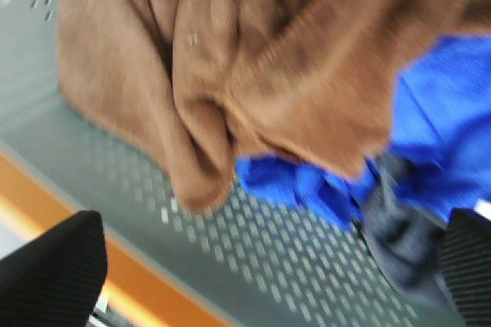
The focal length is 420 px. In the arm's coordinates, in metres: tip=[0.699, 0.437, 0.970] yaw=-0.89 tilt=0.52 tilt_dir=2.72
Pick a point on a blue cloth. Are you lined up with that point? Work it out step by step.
Blue cloth: pixel (483, 129)
Going straight down, the gripper lands at: (384, 72)
Offset right in the image ~ 0.053 m
Offset up in the image ~ -0.035 m
Image right, in the arm's axes = (cos(yaw), sin(yaw)) = (cos(-0.89), sin(-0.89)) = (0.629, -0.777)
Image up, in the arm's axes = (-sin(yaw), cos(yaw)) = (0.777, 0.629)
Move = offset right * image right + offset up * image up = 0.053 * (0.629, -0.777) + (-0.035) * (0.777, 0.629) = (0.006, -0.063) m
Goal = tip + move = (0.699, 0.437) + (0.006, -0.063) = (0.705, 0.374) m
Length of the move = sqrt(0.006**2 + (-0.063)**2) = 0.063 m
Lined up (within 0.02 m)? 0.063 >= 0.02, so no
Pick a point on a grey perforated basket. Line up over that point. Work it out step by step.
Grey perforated basket: pixel (285, 251)
Going straight down, the gripper lands at: (384, 72)
Offset right in the image ~ -0.039 m
Offset up in the image ~ -0.133 m
Image right, in the arm's axes = (cos(yaw), sin(yaw)) = (cos(-0.89), sin(-0.89)) = (0.629, -0.777)
Image up, in the arm's axes = (-sin(yaw), cos(yaw)) = (0.777, 0.629)
Move = offset right * image right + offset up * image up = -0.039 * (0.629, -0.777) + (-0.133) * (0.777, 0.629) = (-0.128, -0.053) m
Goal = tip + move = (0.699, 0.437) + (-0.128, -0.053) = (0.571, 0.384) m
Length of the move = sqrt((-0.128)**2 + (-0.053)**2) = 0.139 m
Lined up before the move (within 0.02 m)? 0.139 >= 0.02, so no
